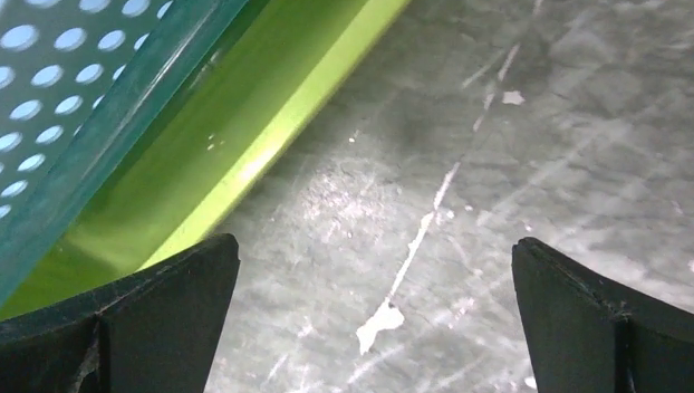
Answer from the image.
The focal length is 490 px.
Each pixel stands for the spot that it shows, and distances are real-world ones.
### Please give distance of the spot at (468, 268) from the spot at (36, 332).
~187 mm.

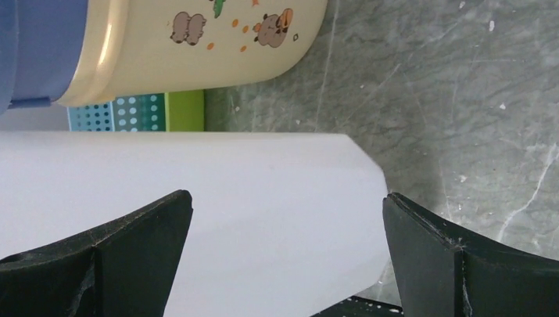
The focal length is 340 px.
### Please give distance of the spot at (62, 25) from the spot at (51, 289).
~170 mm.

